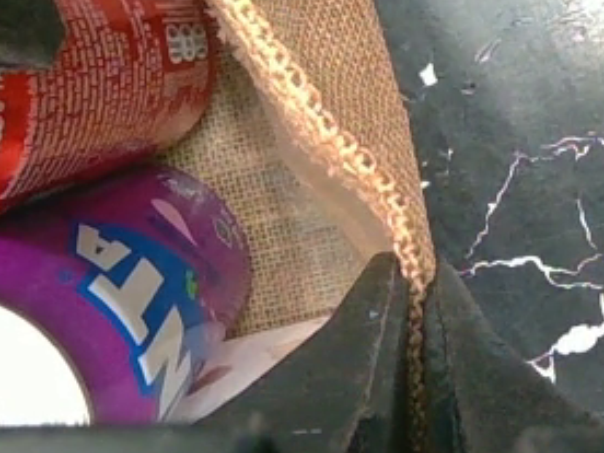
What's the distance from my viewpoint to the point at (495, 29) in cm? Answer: 25.5
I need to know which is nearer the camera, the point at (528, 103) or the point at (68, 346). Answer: point at (68, 346)
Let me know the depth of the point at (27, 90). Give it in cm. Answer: 17.2
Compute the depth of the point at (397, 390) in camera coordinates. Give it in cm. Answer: 9.8
